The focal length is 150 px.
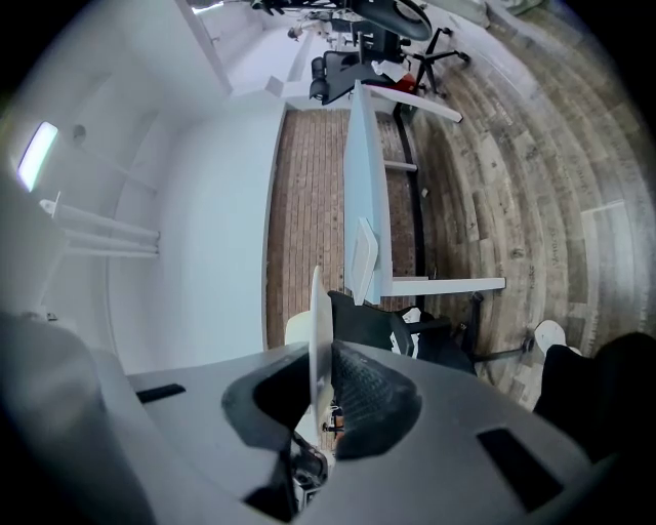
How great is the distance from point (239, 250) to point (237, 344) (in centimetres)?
82.2

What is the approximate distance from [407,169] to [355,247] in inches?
50.77

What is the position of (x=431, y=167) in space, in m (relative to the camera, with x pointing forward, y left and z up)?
(1.108, -0.937, 0.893)

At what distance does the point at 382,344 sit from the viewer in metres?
0.898

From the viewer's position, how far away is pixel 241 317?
3.887ft

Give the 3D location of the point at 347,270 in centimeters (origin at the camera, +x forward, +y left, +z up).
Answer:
(114.5, -15.3, -3.1)

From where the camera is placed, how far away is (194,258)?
121.0 cm

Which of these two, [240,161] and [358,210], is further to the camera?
[240,161]

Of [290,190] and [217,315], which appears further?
[290,190]

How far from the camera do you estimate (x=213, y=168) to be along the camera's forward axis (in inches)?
49.66

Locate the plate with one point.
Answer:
[318,329]

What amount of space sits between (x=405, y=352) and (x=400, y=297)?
101.5 centimetres

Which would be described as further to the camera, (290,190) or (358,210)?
(290,190)

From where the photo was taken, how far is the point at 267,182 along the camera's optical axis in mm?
1249

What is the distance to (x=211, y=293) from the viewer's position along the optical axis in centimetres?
119.3

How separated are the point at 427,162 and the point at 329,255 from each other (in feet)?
4.231

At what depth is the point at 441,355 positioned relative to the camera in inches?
18.83

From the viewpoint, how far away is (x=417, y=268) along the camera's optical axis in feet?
4.343
